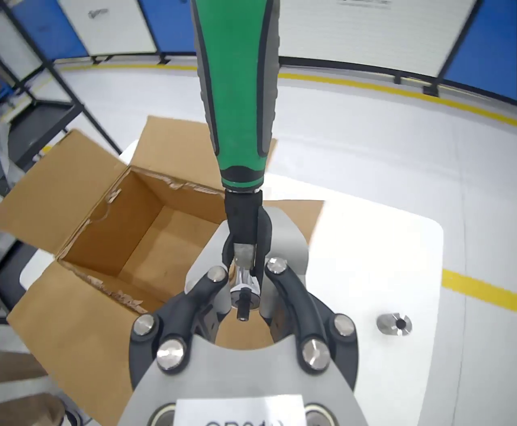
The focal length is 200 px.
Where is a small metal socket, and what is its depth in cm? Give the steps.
Pixel: (394, 324)
Opposite edges: (376, 324), (411, 324)
Size in the image = 411 − 376 = 35 px
Physical size ≈ 5.8 cm
Depth = focal length × physical size / size in the image = 200 × 5.8 / 35 = 33.1 cm
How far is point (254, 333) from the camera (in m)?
0.379
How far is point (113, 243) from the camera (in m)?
0.439
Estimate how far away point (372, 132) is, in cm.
141.1
